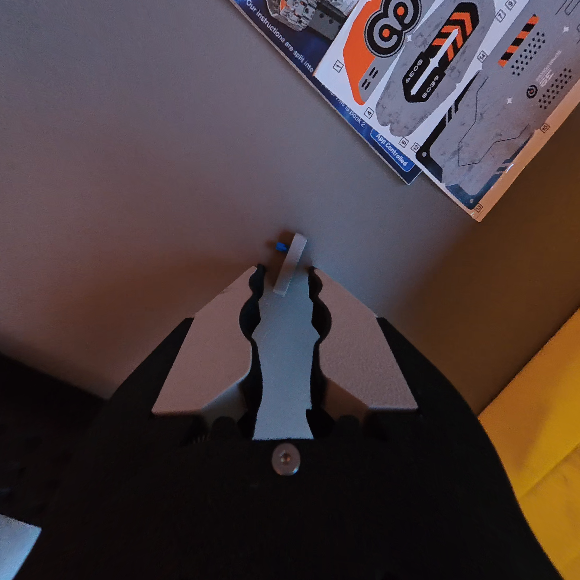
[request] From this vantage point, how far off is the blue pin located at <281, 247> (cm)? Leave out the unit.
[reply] 15
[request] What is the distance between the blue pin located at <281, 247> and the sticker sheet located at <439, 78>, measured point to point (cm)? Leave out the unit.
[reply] 13
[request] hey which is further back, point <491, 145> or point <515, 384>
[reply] point <515, 384>
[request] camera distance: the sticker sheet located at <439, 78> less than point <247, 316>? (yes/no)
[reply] no
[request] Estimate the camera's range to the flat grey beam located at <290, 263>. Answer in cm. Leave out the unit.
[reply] 15
